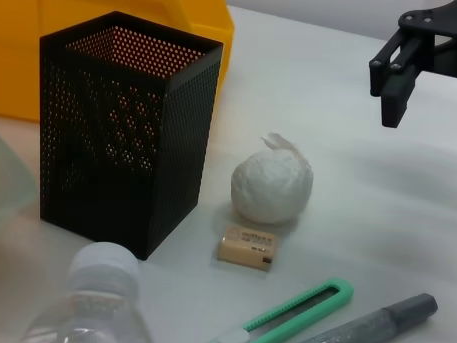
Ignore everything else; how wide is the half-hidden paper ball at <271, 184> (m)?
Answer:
0.051 metres
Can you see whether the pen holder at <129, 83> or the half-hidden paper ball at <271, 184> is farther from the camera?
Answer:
the half-hidden paper ball
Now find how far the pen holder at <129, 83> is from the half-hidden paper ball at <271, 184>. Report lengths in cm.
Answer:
11.4 centimetres
